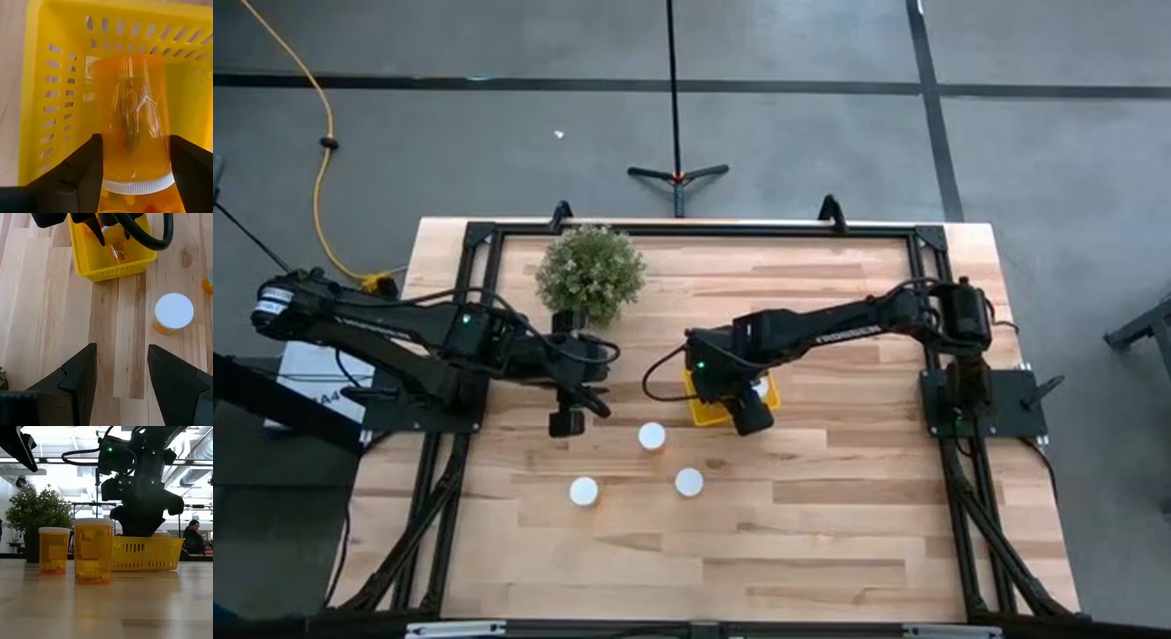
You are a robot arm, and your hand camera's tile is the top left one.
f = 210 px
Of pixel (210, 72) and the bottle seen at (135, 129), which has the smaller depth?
the bottle seen at (135, 129)
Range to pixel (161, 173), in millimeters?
approximately 98 millimeters
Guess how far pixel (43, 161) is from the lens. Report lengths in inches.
approximately 3.8 inches
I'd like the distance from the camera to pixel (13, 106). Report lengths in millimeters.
approximately 141 millimeters
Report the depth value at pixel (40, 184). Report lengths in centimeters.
approximately 6.2 centimeters
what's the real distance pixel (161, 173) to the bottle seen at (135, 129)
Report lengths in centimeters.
approximately 2.5 centimeters
